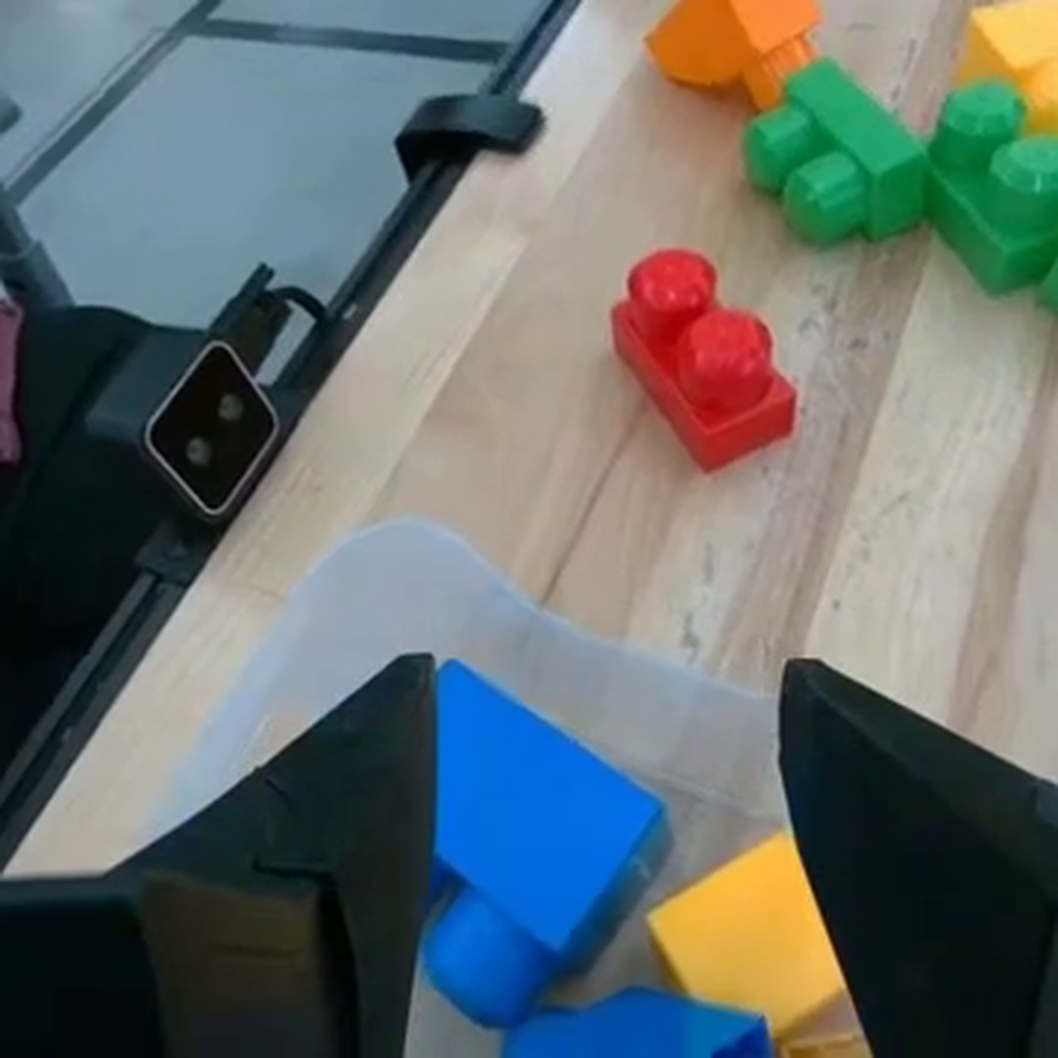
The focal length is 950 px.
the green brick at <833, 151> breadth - 0.061 m
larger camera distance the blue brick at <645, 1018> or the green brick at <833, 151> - The green brick
